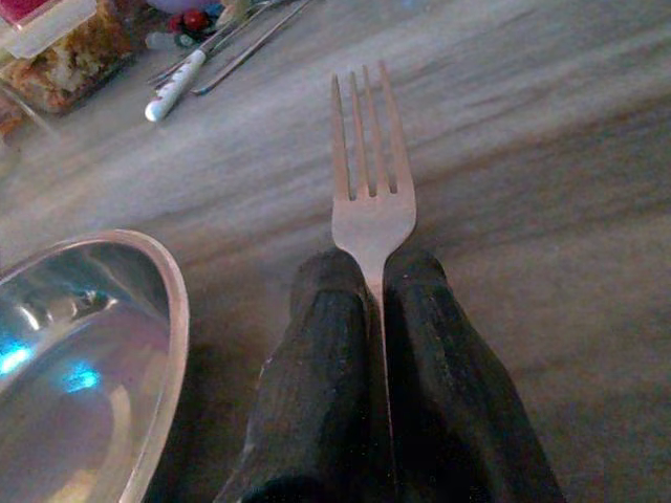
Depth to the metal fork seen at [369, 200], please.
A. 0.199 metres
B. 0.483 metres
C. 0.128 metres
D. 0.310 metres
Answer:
C
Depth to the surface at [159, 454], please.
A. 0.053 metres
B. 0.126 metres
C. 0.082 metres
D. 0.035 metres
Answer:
C
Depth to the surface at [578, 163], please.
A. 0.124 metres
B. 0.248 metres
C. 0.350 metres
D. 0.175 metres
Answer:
A
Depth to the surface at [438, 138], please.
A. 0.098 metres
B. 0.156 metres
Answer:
B
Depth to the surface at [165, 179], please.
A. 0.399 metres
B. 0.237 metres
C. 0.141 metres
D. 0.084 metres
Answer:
B
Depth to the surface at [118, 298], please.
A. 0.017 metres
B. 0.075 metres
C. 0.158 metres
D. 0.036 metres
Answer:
C
